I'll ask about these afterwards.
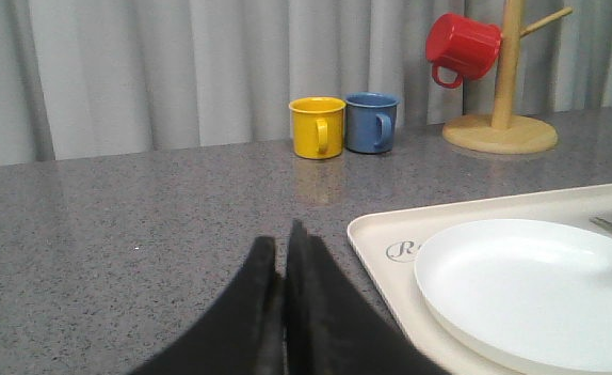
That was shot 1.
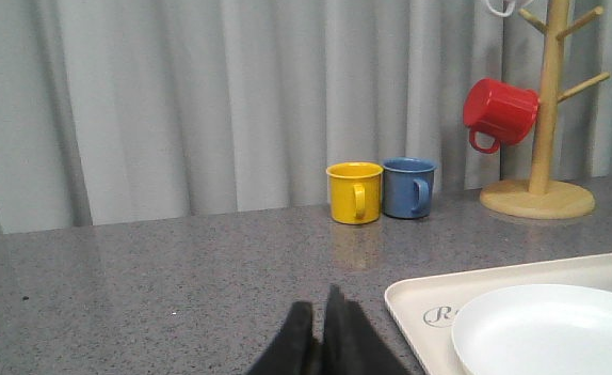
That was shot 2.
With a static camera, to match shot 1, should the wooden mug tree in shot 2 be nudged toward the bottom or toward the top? Toward the top.
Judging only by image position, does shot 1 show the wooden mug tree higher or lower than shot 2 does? Higher.
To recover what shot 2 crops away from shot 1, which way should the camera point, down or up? Down.
